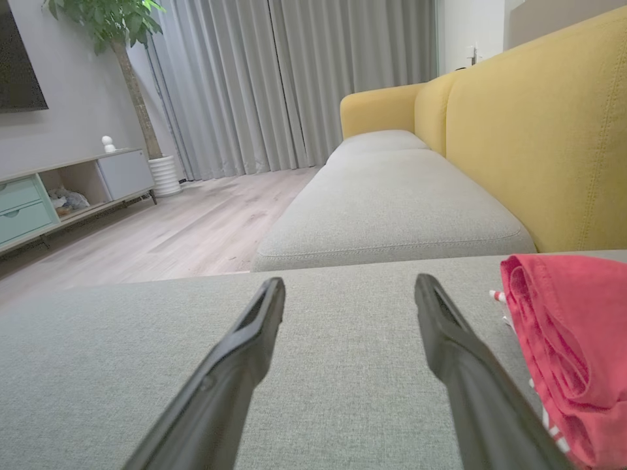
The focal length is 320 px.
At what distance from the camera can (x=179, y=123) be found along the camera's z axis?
3816 mm

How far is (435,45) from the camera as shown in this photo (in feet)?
10.301

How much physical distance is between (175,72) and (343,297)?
13.136 feet

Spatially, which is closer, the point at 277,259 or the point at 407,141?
the point at 277,259

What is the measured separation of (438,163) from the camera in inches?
42.30

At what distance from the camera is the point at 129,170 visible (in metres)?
2.720

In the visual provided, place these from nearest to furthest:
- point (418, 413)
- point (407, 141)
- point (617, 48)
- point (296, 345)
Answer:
point (418, 413)
point (296, 345)
point (617, 48)
point (407, 141)

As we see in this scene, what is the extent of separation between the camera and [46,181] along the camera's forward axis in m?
2.398

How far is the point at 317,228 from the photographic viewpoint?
66.1 centimetres

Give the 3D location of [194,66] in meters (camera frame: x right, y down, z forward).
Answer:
(-1.223, -1.742, 3.580)

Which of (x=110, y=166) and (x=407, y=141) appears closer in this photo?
(x=407, y=141)

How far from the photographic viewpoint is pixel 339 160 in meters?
1.444

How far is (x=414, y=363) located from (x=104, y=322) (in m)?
0.364

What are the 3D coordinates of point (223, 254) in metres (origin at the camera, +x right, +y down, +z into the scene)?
(-0.432, 0.096, 1.609)

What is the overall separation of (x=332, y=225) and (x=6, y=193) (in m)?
2.061

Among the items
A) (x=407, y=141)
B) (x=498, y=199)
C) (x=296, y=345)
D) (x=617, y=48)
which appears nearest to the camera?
(x=296, y=345)

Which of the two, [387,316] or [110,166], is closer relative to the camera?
[387,316]

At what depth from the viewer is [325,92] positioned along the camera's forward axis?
3.454m

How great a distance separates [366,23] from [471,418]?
148.20 inches

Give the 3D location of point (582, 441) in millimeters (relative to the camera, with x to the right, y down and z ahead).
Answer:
(135, 104, 137)

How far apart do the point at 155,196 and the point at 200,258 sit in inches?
70.00

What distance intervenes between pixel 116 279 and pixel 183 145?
272.2 centimetres

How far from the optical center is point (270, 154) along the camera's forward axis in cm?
376.8
